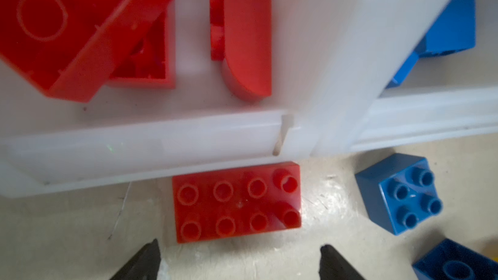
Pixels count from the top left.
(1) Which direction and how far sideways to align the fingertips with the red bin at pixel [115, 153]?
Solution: left: 42 mm
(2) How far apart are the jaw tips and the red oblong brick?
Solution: 24 mm
